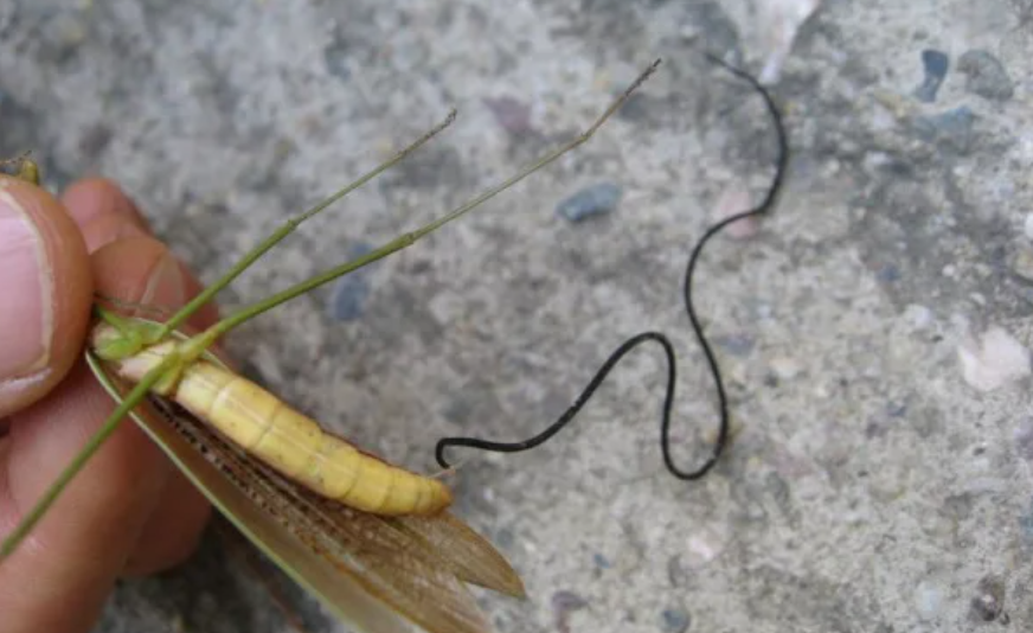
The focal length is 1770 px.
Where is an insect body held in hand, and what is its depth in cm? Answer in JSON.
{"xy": [284, 434], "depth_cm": 18.1}
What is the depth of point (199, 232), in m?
0.223
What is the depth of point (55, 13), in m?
0.232
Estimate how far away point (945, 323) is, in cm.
19.9
